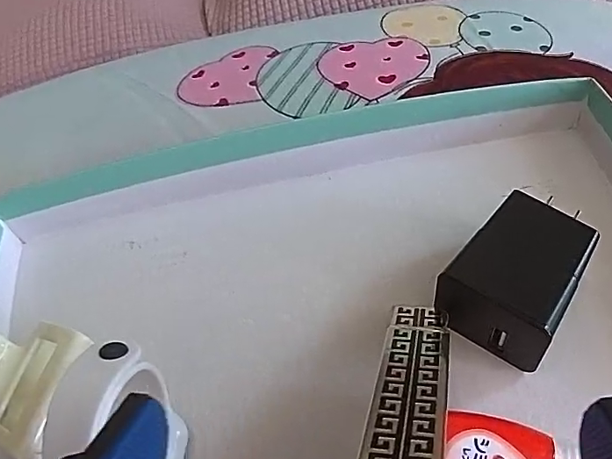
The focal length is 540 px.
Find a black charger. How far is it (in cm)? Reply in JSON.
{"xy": [507, 290], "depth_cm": 16.7}
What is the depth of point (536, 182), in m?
0.23
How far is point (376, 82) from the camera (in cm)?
27.9
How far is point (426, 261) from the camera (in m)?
0.21
